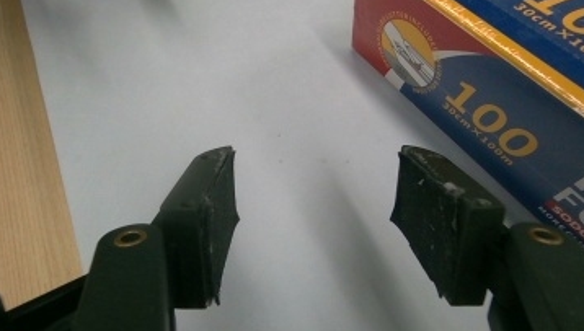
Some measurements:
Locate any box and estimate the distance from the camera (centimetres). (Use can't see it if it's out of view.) 540,90, 10.4 cm
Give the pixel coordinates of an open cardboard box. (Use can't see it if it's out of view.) can't see it
